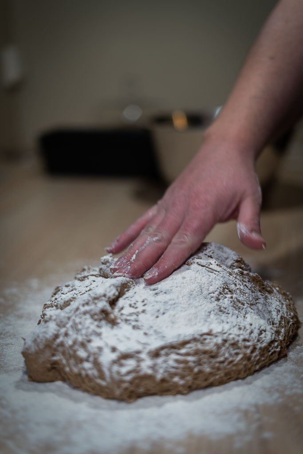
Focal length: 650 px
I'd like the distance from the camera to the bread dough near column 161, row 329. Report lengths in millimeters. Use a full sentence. From the lens, the bread dough near column 161, row 329 is about 662 millimeters away.
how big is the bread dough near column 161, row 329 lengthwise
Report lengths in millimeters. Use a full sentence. In the real world, the longest dimension of the bread dough near column 161, row 329 is about 280 millimeters.
